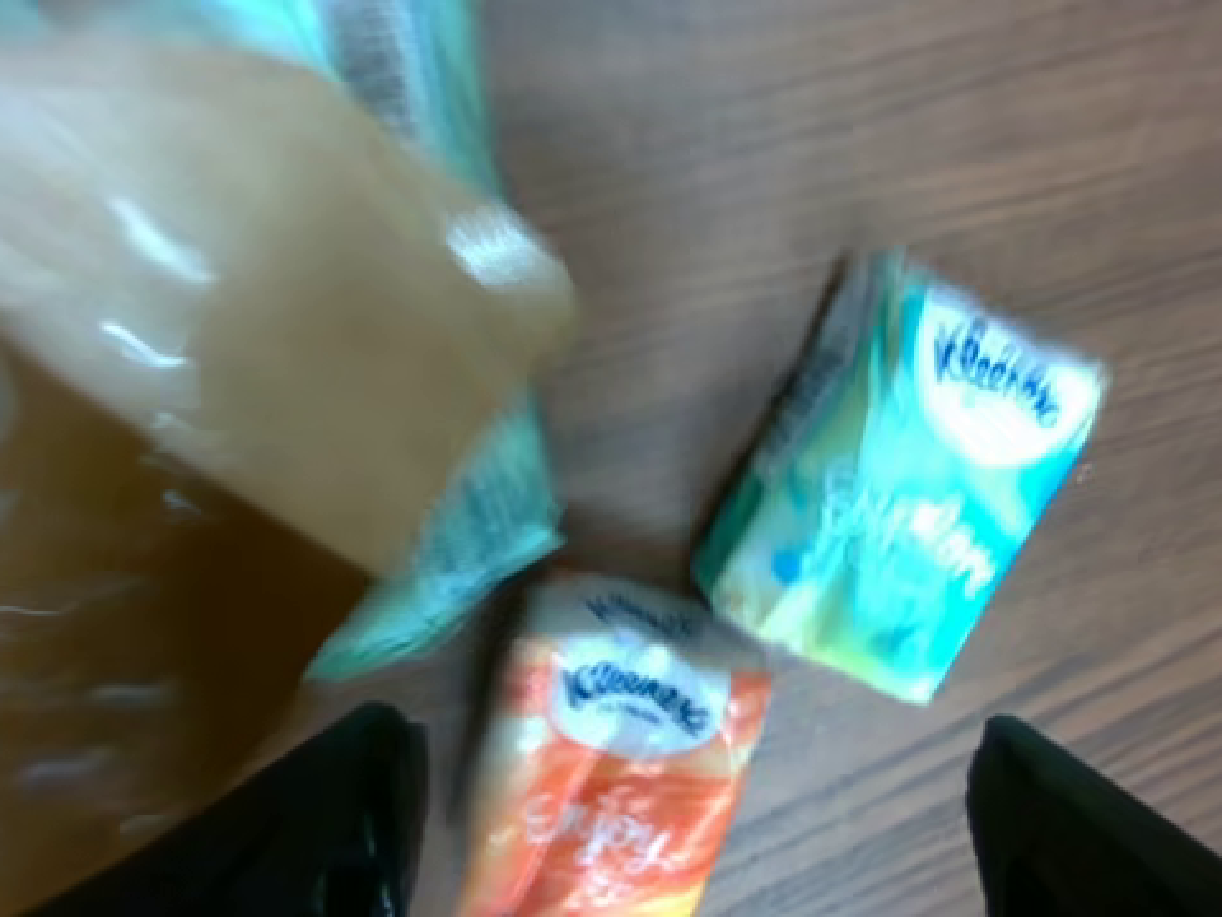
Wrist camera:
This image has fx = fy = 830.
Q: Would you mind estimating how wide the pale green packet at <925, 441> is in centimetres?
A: 5.1
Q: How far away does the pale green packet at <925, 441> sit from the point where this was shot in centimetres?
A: 14.6
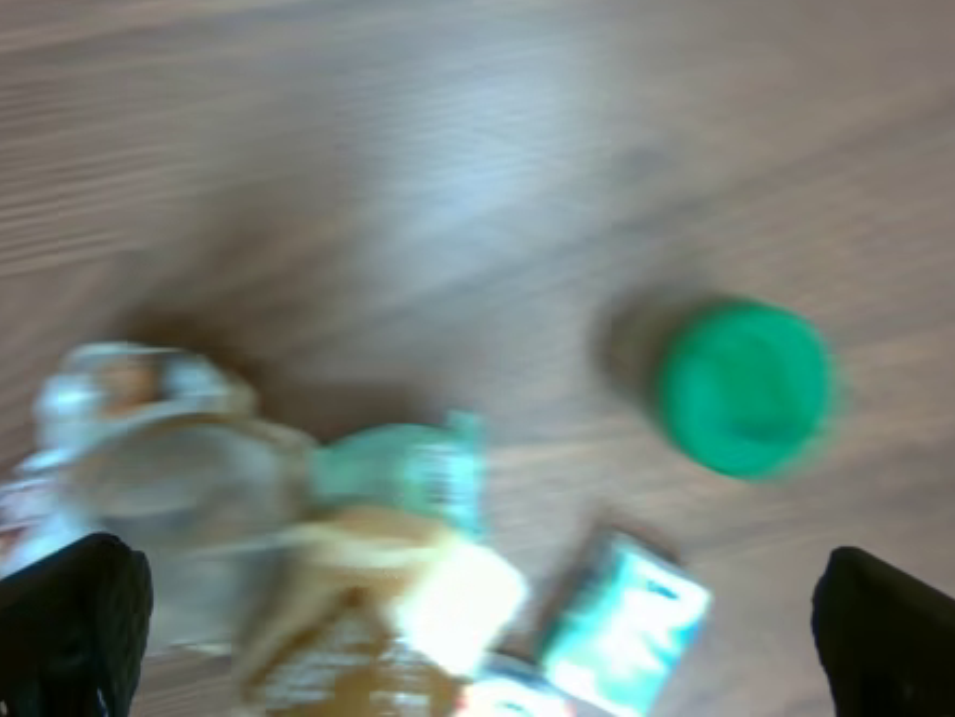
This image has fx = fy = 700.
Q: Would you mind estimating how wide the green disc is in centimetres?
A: 6.7
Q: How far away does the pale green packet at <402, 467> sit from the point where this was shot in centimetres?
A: 30.9
